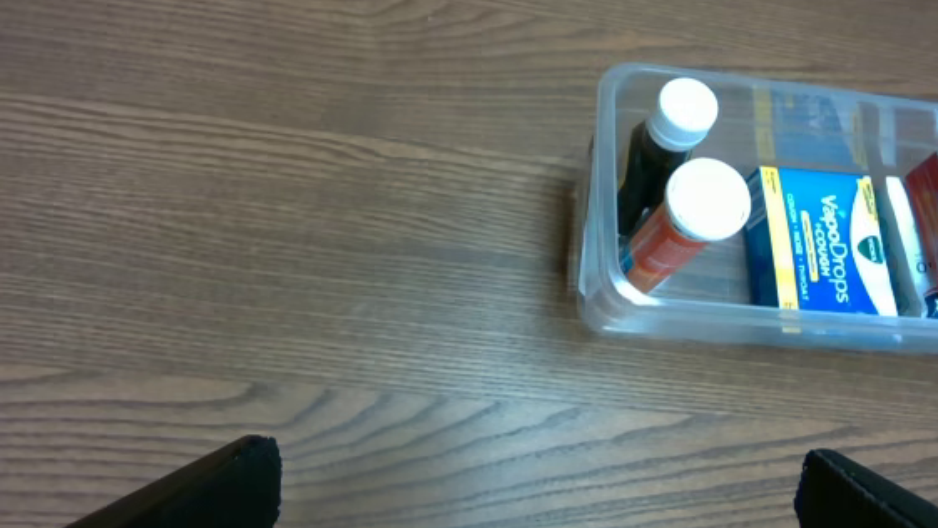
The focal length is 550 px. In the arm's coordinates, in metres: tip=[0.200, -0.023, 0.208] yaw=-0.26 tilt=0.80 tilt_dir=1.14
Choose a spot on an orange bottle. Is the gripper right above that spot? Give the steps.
Orange bottle: at (678, 229)
Where the gripper would land: (465, 463)
Gap right in the image ≈ 0.072 m
Gap up in the image ≈ 0.090 m
Image right, in the arm's axes = (cos(yaw), sin(yaw)) = (cos(-0.26), sin(-0.26)) = (0.966, -0.257)
Image up, in the arm's axes = (-sin(yaw), cos(yaw)) = (0.257, 0.966)
Move = gap right × image right + gap up × image up = 0.072 × (0.966, -0.257) + 0.090 × (0.257, 0.966) = (0.093, 0.068) m
New position = tip + move = (0.200, -0.023) + (0.093, 0.068) = (0.293, 0.045) m
Length of the move = √(0.093² + 0.068²) = 0.115 m
Lined up (within 0.02 m)? 0.115 ≥ 0.02, so no
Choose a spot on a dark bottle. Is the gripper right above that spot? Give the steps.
Dark bottle: at (656, 142)
Where the gripper would land: (465, 463)
Gap right in the image ≈ 0.082 m
Gap up in the image ≈ 0.152 m
Image right, in the arm's axes = (cos(yaw), sin(yaw)) = (cos(-0.26), sin(-0.26)) = (0.966, -0.257)
Image up, in the arm's axes = (-sin(yaw), cos(yaw)) = (0.257, 0.966)
Move = gap right × image right + gap up × image up = 0.082 × (0.966, -0.257) + 0.152 × (0.257, 0.966) = (0.118, 0.126) m
New position = tip + move = (0.200, -0.023) + (0.118, 0.126) = (0.318, 0.103) m
Length of the move = √(0.118² + 0.126²) = 0.173 m
Lined up (within 0.02 m)? 0.173 ≥ 0.02, so no
